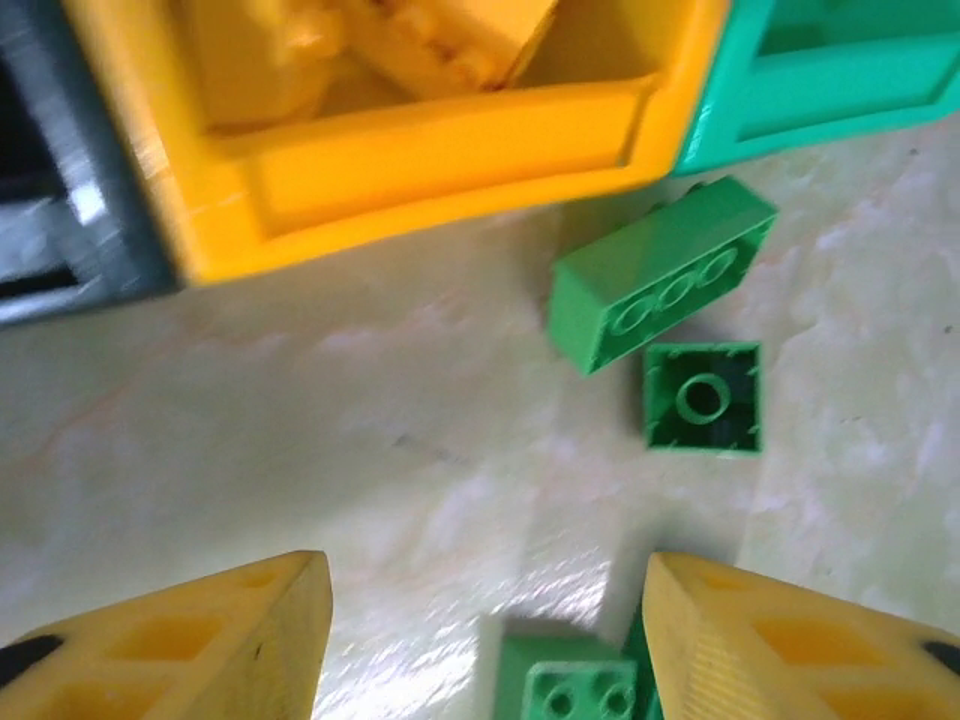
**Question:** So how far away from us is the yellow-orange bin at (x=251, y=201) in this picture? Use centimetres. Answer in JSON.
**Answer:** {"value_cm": 10.8}

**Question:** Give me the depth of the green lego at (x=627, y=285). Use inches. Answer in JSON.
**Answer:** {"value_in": 5.7}

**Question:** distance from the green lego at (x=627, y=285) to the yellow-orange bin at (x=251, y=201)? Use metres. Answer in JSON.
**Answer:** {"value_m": 0.087}

